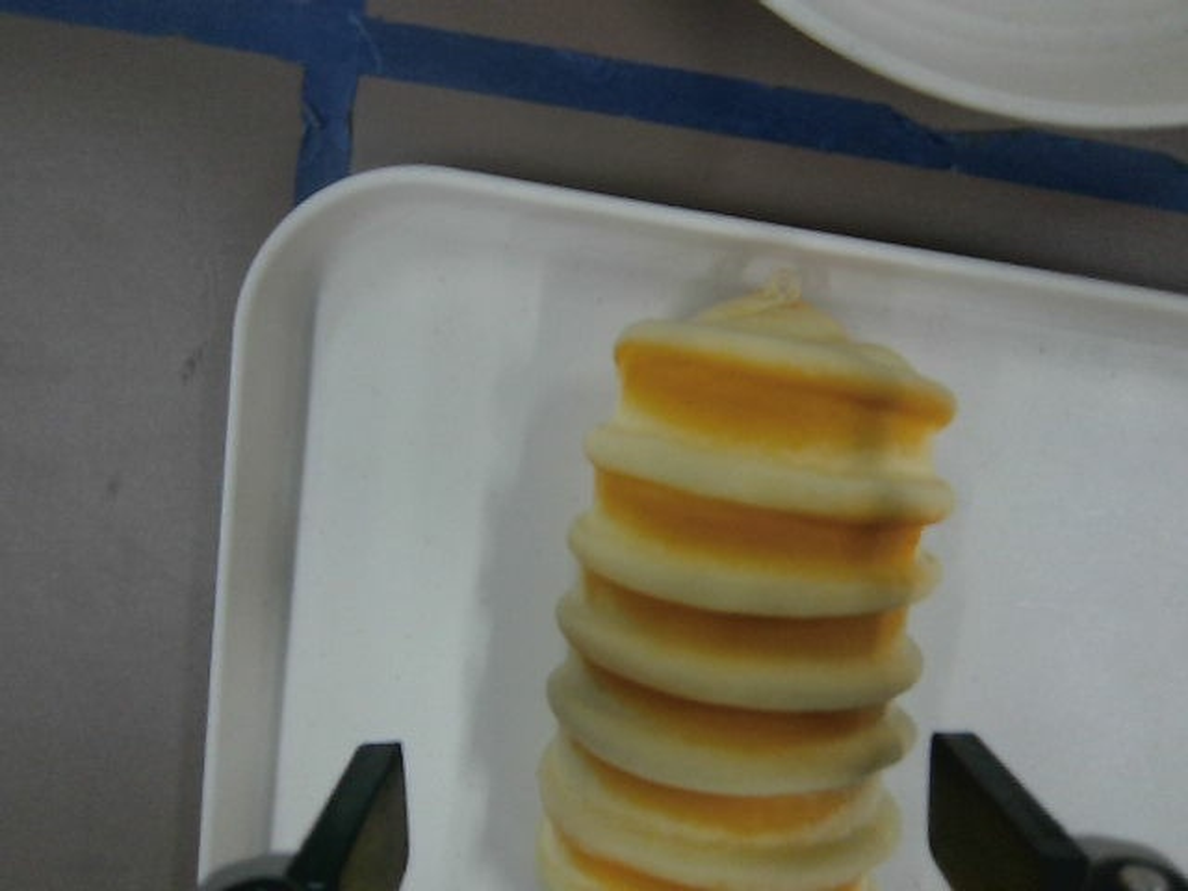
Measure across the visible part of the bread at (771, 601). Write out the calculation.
Real size: about 5.6 cm
Opposite edges: (580, 570), (906, 624)
Size in pixels = sqrt((906 - 580)^2 + (624 - 570)^2) = 330 px
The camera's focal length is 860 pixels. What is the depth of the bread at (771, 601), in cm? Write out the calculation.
Depth = focal length * real size / size in pixels = 860 * 5.6 / 330 = 14.6 cm
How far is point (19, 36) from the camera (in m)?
0.157
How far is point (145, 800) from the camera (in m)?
0.193
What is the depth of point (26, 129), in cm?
16.1
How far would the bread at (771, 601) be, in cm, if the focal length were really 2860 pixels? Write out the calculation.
Depth = focal length * real size / size in pixels = 2860 * 5.6 / 330 = 48.5 cm
